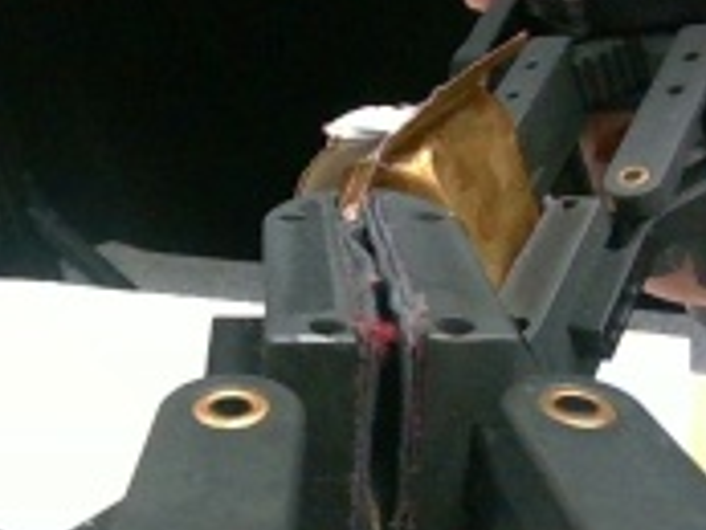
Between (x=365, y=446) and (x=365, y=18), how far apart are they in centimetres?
113.2

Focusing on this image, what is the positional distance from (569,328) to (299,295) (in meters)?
0.071

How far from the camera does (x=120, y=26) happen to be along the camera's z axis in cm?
132.1

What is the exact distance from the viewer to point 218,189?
142.3cm

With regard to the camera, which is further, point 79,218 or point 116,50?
point 79,218

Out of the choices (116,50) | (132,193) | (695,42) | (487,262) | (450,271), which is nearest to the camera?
(450,271)

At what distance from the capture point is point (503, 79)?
196 millimetres

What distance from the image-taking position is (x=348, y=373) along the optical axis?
0.264 ft

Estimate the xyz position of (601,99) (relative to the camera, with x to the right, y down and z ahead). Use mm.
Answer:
(55, -37, 203)

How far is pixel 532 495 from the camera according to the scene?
0.224 feet

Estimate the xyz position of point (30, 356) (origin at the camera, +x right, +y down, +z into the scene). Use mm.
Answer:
(-215, 61, 574)

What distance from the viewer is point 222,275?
1722 millimetres

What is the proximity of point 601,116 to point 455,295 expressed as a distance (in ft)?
0.451

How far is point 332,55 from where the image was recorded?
3.959ft

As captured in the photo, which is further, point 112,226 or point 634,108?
point 112,226

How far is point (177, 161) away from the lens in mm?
1423
